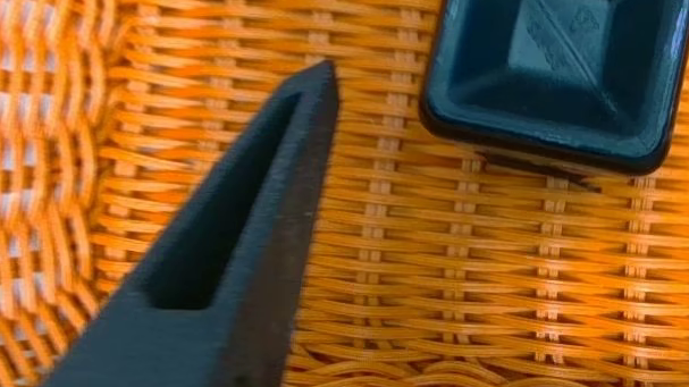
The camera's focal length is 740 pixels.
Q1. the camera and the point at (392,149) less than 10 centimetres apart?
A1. Nope.

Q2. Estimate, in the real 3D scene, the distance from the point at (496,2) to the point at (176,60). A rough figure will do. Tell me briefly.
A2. My estimate is 10 centimetres.

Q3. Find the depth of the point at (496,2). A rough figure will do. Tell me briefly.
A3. The camera is 18 centimetres from the point at (496,2).

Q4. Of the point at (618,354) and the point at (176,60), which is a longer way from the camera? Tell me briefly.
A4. That would be the point at (176,60).

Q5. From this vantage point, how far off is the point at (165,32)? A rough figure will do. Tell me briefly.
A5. Close to 22 centimetres.

